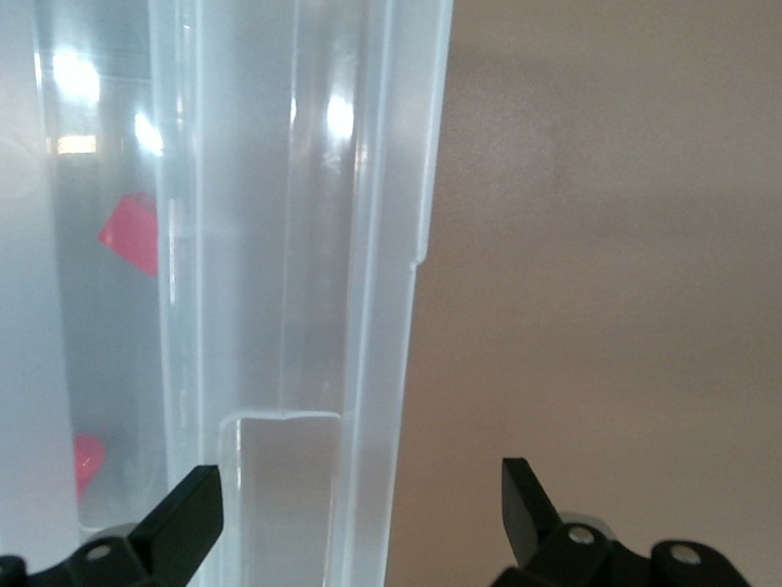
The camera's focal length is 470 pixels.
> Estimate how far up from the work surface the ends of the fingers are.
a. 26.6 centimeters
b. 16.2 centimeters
b
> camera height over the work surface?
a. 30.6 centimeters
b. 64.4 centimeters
a
